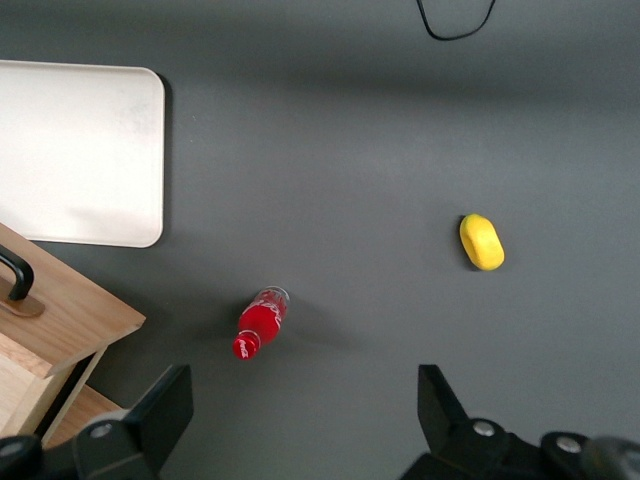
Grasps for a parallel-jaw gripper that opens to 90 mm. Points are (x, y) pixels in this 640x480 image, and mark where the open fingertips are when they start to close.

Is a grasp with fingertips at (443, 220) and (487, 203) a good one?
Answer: No

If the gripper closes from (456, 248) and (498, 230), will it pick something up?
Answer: Yes

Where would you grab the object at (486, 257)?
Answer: [[462, 259], [496, 229]]

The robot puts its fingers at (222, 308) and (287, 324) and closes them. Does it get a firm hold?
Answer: No

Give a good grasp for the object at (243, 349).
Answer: [[231, 327], [269, 349]]

